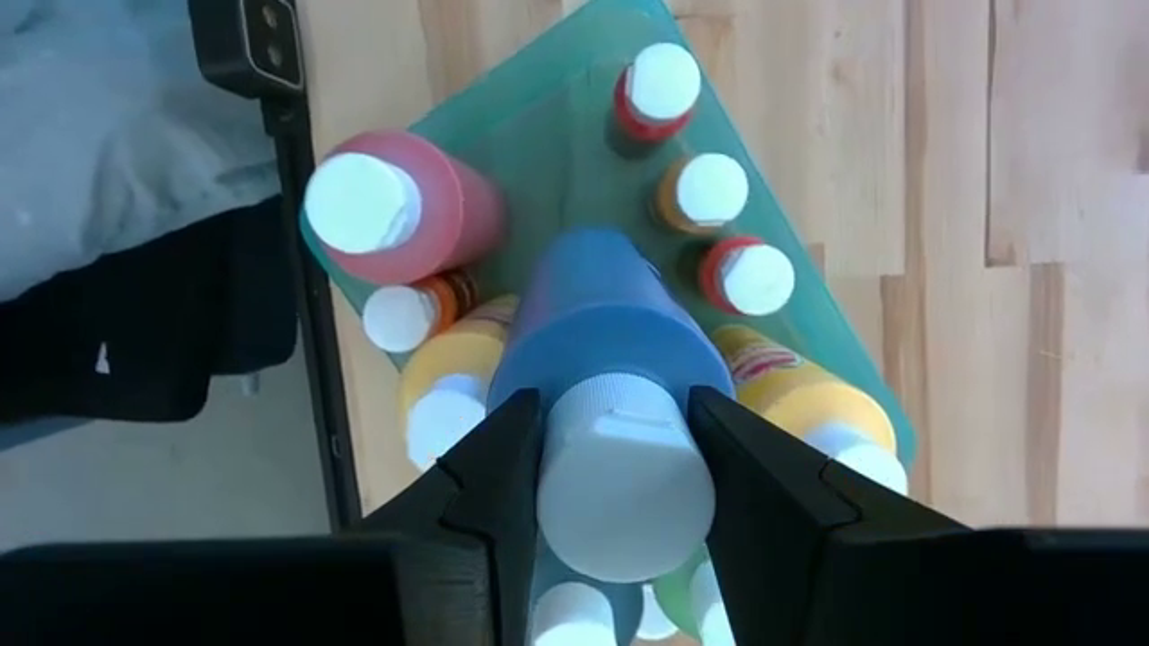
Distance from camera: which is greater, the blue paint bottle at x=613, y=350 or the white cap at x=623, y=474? My answer is the blue paint bottle.
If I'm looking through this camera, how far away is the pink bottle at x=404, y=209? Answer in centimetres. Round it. Close to 16 cm.
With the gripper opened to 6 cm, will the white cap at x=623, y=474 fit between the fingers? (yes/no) Yes.
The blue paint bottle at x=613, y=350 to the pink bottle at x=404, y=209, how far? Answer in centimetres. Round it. About 8 cm apart.
